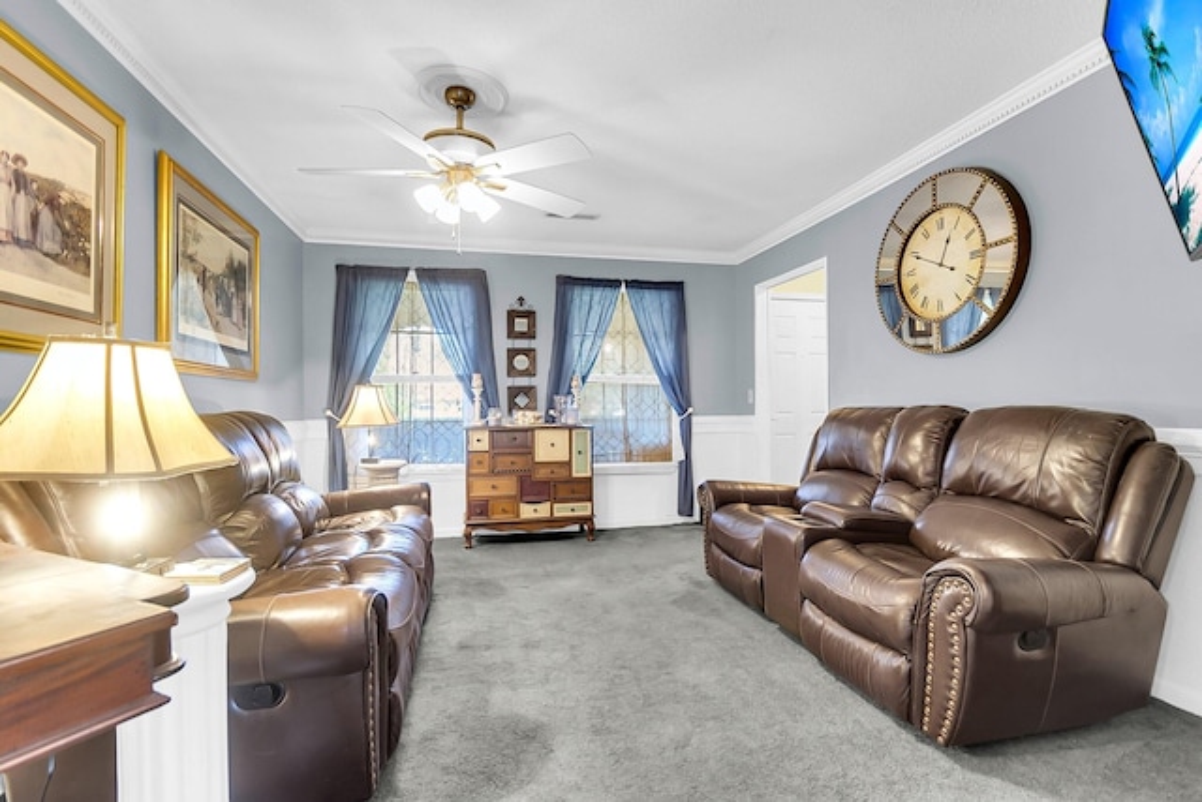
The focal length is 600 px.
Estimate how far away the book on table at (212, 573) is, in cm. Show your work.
Edge pixels: (166, 571), (248, 570)
Actual size ≈ 16.4 cm
Size in pixels = √((248 - 166)² + (571 - 570)²) = 82 px
Distance = focal length × actual size / size in pixels = 600 × 16.4 / 82 = 120.0 cm
